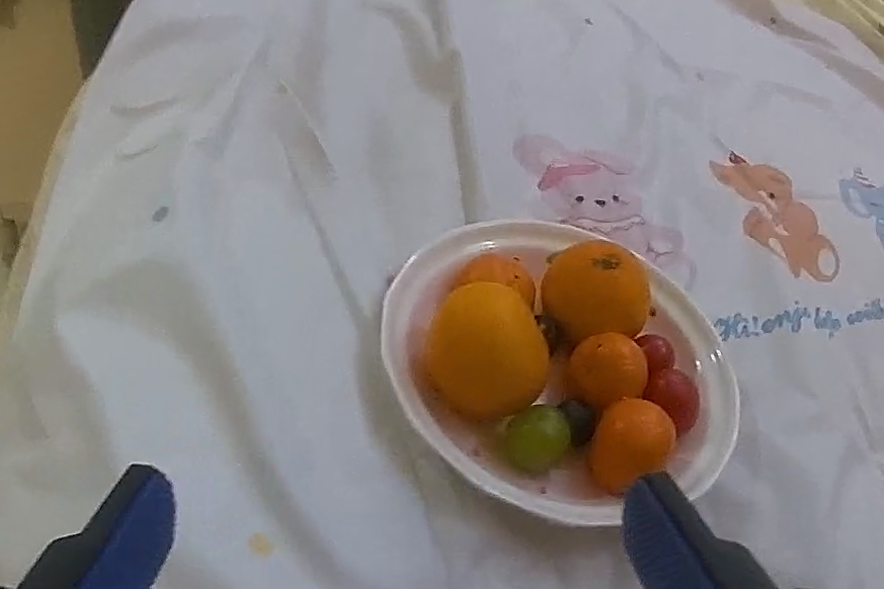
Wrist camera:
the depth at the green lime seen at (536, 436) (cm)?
Approx. 27.3 cm
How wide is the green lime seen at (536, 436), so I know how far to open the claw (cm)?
Approx. 3.0 cm
